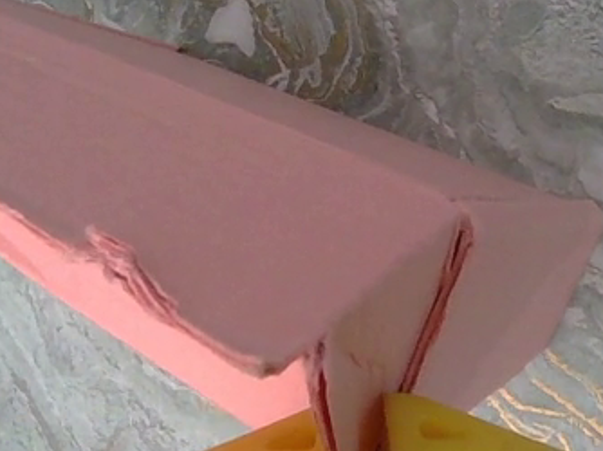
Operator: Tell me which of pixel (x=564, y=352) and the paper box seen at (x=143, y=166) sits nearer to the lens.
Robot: paper box seen at (x=143, y=166)
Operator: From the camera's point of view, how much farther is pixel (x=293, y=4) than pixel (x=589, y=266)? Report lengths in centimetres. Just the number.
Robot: 4.4
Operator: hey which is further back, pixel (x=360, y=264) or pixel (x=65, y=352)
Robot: pixel (x=65, y=352)
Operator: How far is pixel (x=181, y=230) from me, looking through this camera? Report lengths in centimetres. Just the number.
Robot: 8.1
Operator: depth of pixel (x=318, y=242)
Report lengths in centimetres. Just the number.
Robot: 8.0
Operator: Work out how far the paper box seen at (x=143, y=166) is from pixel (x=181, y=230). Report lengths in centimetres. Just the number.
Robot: 1.6
